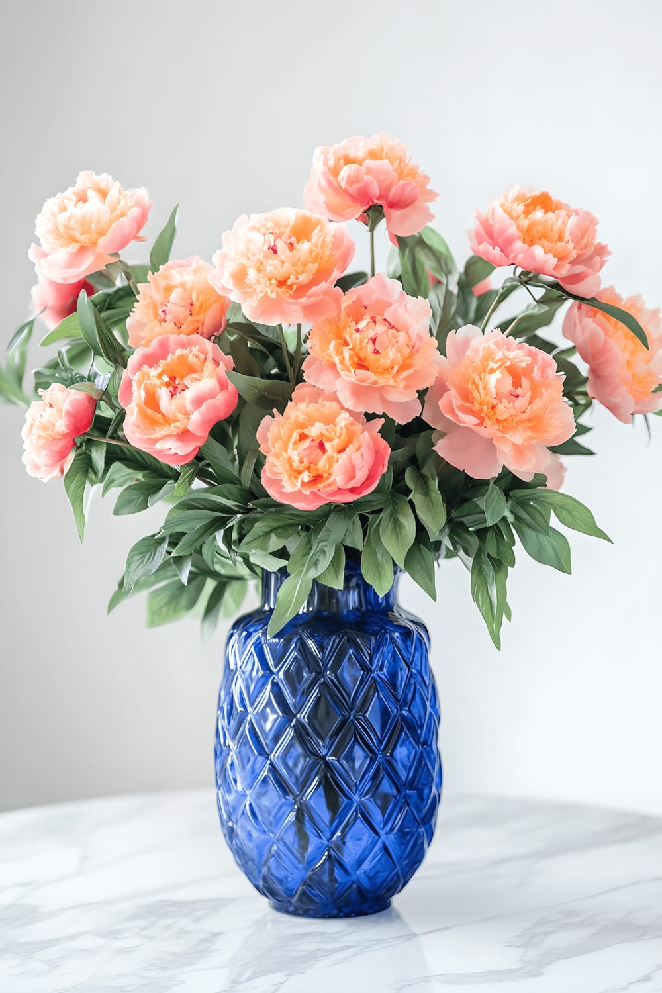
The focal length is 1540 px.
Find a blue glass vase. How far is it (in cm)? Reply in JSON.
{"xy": [330, 750], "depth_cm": 107.4}
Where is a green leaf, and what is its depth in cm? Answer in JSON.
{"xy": [602, 308], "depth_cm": 103.7}
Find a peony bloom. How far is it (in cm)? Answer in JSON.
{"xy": [498, 406], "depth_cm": 97.1}
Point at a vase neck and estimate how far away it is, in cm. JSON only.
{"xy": [330, 596], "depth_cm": 110.6}
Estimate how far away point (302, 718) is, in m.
1.079
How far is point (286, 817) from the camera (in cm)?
108.0
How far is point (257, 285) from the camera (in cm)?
98.2
